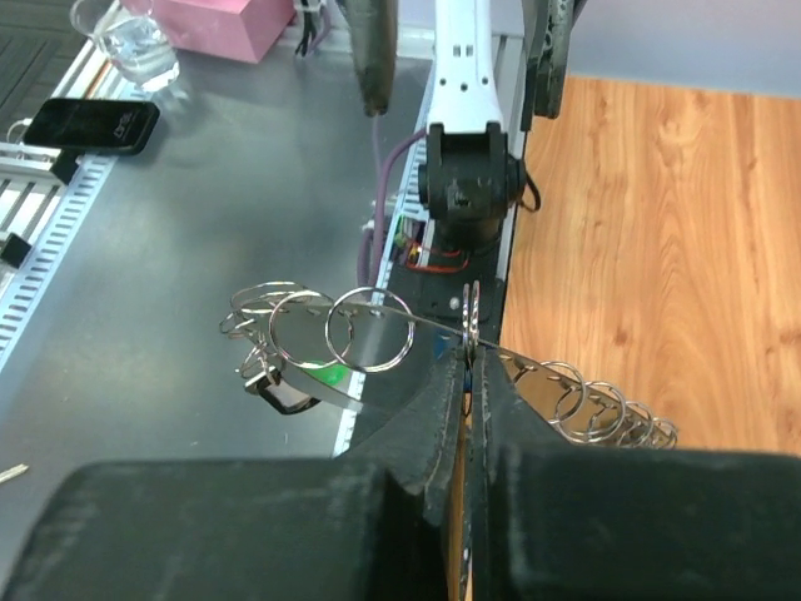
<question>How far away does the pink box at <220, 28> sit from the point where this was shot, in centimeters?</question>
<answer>Roughly 64.7 centimeters from the viewpoint.</answer>
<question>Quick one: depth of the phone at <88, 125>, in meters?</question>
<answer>Its depth is about 0.626 meters.</answer>
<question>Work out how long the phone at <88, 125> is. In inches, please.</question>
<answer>I'd say 5.9 inches.</answer>
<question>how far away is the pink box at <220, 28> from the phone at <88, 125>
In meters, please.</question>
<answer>It's about 0.194 meters.</answer>
